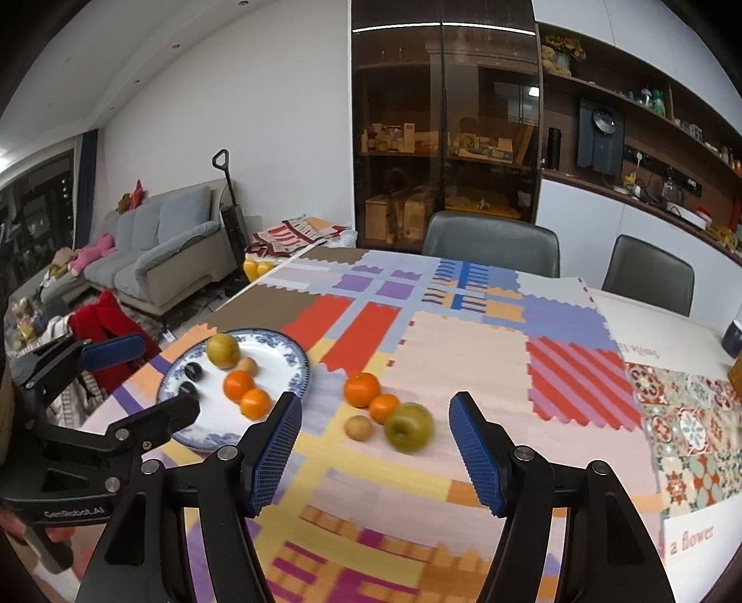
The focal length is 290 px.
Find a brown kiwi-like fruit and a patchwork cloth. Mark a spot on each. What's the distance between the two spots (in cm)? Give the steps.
Brown kiwi-like fruit: at (358, 428), depth ≈ 26.5 cm
Patchwork cloth: at (464, 353), depth ≈ 38.9 cm
Difference across the image ≈ 15.3 cm
Depth difference = 38.9 − 26.5 = 12.4 cm
Distance = √(difference across the image² + depth difference²) = √(15.3² + 12.4²) = 19.7 cm
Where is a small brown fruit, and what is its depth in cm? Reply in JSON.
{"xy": [248, 367], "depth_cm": 33.6}
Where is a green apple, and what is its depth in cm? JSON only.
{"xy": [409, 427], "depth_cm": 24.3}
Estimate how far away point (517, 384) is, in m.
0.332
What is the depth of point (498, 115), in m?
0.954
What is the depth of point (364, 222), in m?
1.415
